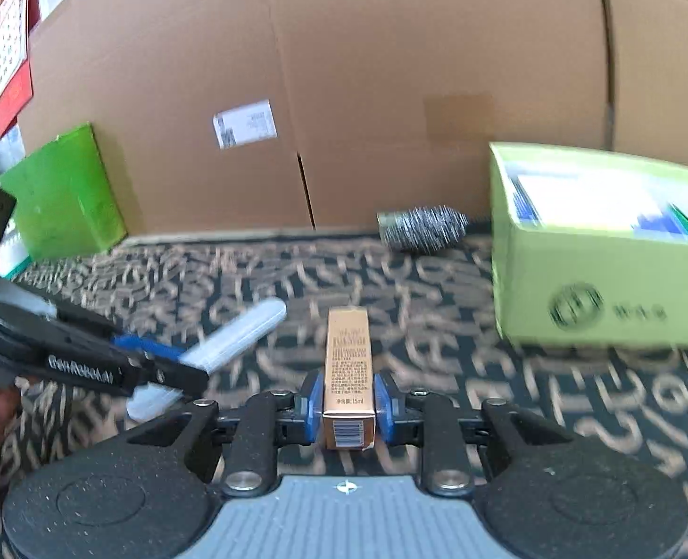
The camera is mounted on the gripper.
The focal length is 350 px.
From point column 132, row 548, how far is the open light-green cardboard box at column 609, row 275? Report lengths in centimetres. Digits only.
22.9
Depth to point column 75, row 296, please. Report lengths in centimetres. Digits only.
36.2
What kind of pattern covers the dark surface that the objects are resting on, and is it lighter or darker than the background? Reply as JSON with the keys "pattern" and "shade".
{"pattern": "letters", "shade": "lighter"}
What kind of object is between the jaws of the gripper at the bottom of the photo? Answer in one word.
Box
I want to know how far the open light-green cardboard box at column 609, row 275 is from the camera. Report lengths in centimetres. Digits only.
16.1
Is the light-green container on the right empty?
No, there are things inside it.
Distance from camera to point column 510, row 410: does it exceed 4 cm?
yes
